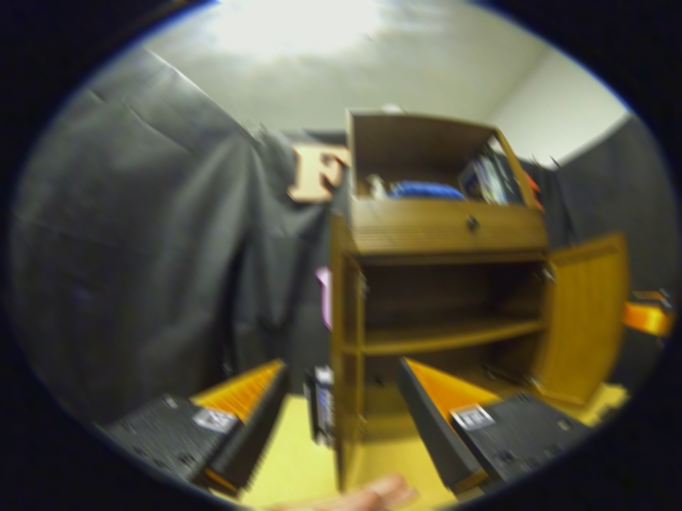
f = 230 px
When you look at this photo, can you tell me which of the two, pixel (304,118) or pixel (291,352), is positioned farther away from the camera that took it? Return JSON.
{"value": "pixel (304,118)"}

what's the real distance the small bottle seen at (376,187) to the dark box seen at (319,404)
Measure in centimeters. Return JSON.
{"value_cm": 75.0}

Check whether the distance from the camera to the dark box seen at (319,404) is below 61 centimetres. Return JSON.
{"value": true}

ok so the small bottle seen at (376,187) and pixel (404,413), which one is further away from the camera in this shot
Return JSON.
{"value": "small bottle seen at (376,187)"}

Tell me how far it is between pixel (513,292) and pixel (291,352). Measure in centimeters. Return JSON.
{"value_cm": 83.2}

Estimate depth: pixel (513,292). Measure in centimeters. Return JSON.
{"value_cm": 59.8}

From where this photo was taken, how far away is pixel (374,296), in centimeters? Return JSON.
{"value_cm": 77.1}

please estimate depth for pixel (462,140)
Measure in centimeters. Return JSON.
{"value_cm": 66.0}

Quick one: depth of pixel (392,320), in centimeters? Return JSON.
{"value_cm": 75.6}

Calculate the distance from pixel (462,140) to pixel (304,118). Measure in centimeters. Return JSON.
{"value_cm": 106.3}

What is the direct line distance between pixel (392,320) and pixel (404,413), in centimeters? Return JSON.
{"value_cm": 37.3}

